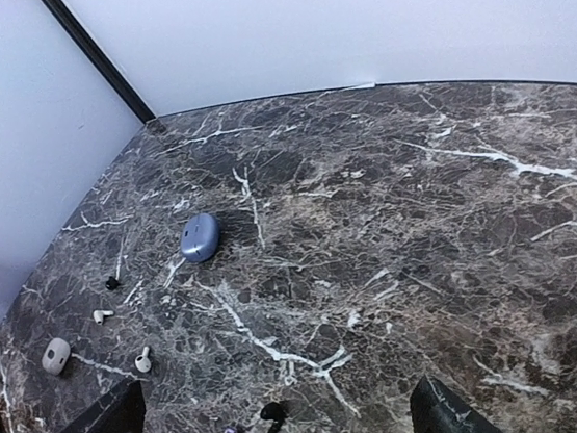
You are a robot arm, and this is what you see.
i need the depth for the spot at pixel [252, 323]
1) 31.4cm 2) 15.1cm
1
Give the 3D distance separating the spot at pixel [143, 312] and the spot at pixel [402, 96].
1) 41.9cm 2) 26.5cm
1
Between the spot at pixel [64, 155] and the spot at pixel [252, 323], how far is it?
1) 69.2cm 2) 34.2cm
1
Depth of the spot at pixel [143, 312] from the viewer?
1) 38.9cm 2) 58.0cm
1
